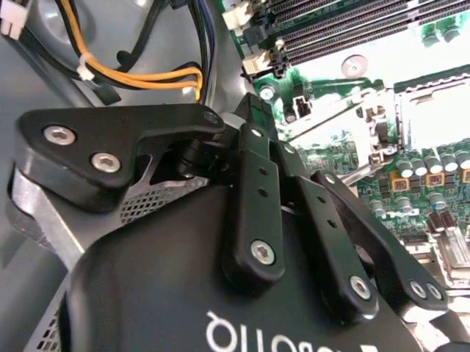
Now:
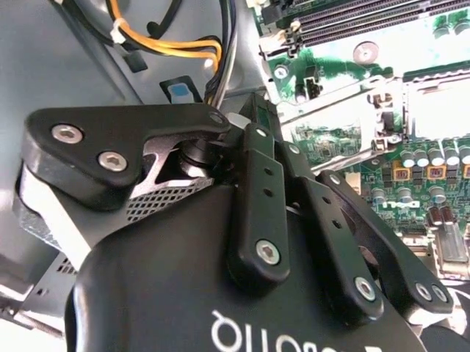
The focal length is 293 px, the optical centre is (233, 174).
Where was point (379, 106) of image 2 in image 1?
[371, 119]
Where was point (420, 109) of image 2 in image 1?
[414, 119]
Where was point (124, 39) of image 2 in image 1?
[92, 75]
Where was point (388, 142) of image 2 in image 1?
[384, 154]
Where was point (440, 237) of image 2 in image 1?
[444, 244]
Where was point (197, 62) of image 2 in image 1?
[175, 92]
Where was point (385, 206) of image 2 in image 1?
[384, 217]
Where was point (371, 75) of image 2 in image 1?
[361, 88]
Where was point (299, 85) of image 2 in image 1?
[288, 105]
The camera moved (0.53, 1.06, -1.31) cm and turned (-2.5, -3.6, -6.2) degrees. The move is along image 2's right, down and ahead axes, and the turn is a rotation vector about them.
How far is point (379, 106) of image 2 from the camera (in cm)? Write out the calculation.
In image 1: (371, 119)
Lens distortion: small
Corrected for the turn = (371, 119) rotated by (2.5, 3.6, 6.2) degrees = (402, 121)
Shift in x = 402 − 379 = 23 px
Pixels from centre = 402 − 233 = 169 px
Depth = (focal length × move right − pixels from centre × move ahead) / shift = (293 × 0.53 − 169 × (-1.31)) / 23 = (155.29 − (-221.39)) / 23 = 376.68 / 23 = 16.4 cm
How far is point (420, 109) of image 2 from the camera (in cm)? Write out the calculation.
In image 1: (414, 119)
Lens distortion: small
Corrected for the turn = (414, 119) rotated by (2.5, 3.6, 6.2) degrees = (448, 125)
Shift in x = 448 − 420 = 28 px
Pixels from centre = 448 − 233 = 215 px
Depth = (focal length × move right − pixels from centre × move ahead) / shift = (293 × 0.53 − 215 × (-1.31)) / 28 = (155.29 − (-281.65)) / 28 = 436.94 / 28 = 15.6 cm
